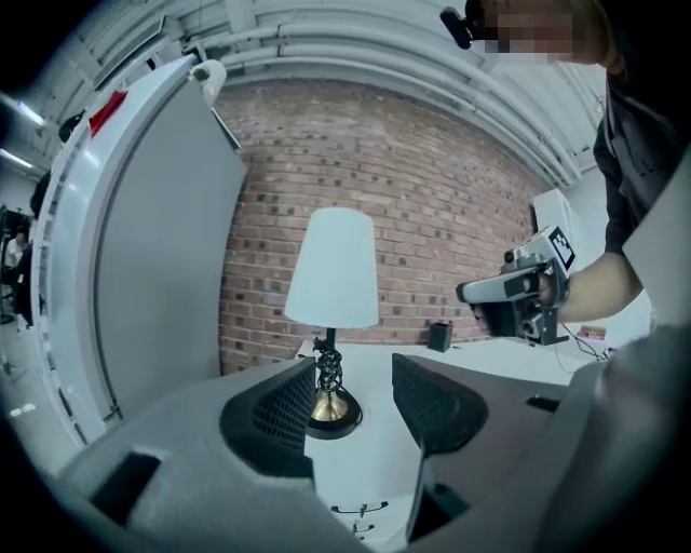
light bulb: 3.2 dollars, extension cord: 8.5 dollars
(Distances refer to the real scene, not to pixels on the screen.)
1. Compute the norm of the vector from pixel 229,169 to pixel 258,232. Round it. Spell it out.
thirty centimetres
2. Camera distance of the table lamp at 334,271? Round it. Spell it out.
twenty-two centimetres
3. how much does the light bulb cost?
the light bulb costs 3.2 dollars.
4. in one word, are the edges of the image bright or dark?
dark
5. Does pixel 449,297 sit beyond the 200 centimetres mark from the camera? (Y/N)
N
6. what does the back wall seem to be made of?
reddish brick
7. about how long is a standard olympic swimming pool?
an olympic swimming pool is 50 meters long.
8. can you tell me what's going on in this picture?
a gripper is pointed at a lamp with a white shade on a white table, while a person on the right holds another gripper-like device.
